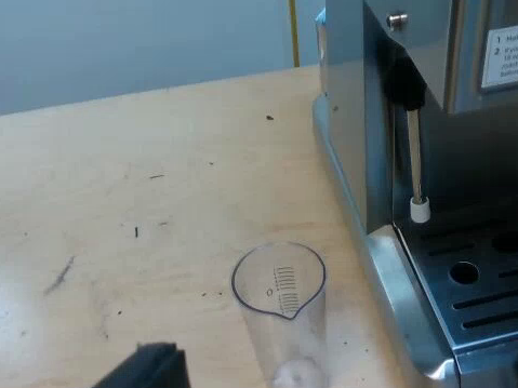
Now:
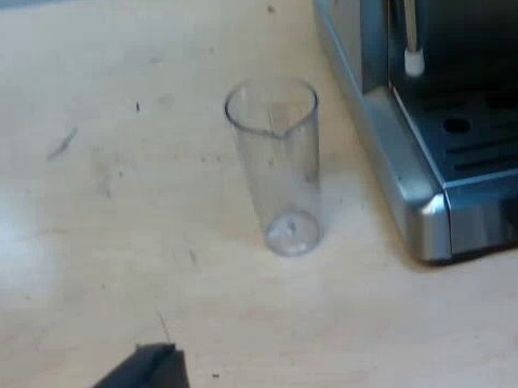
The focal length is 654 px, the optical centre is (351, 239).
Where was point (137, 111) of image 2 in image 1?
[136, 238]
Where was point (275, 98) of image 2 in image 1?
[280, 264]
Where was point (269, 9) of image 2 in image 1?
[268, 117]
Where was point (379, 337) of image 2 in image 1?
out of view
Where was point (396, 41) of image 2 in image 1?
[400, 183]
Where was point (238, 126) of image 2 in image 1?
[245, 305]
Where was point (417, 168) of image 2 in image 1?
[426, 324]
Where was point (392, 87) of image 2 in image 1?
[396, 228]
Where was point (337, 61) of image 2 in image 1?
[340, 189]
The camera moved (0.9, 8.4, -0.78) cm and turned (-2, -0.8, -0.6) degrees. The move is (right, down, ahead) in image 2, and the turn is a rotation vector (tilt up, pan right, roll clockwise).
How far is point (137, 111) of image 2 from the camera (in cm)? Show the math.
Match in image 1: (136, 238)
Lens distortion: small
Corrected for the turn = (136, 238) rotated by (2, 0.8, 0.6) degrees = (146, 213)
Shift in y = 213 - 111 = 102 px
Pixels from centre = 213 - 239 = -26 px
Depth = (focal length · move down - pixels from centre · move ahead) / shift = (654 · 8.4 - (-26) · (-0.78)) / 102 = (5493.6 - 20.28) / 102 = 5473.32 / 102 = 53.7 cm
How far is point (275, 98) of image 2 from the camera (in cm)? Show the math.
Match in image 1: (280, 264)
Lens distortion: small
Corrected for the turn = (280, 264) rotated by (2, 0.8, 0.6) degrees = (289, 240)
Shift in y = 240 - 98 = 142 px
Pixels from centre = 240 - 239 = 1 px
Depth = (focal length · move down - pixels from centre · move ahead) / shift = (654 · 8.4 - 1 · (-0.78)) / 142 = (5493.6 - (-0.78)) / 142 = 5494.38 / 142 = 38.7 cm
